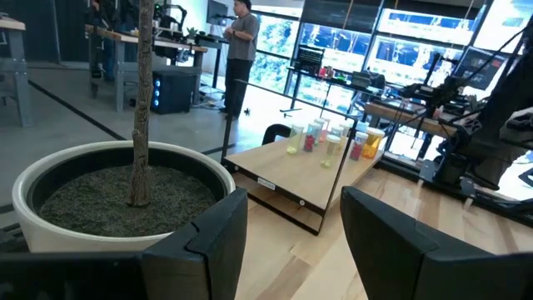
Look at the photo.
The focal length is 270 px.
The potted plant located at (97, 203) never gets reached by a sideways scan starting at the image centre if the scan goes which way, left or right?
Right.

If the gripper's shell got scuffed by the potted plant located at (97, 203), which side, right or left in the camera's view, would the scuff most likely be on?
Left.

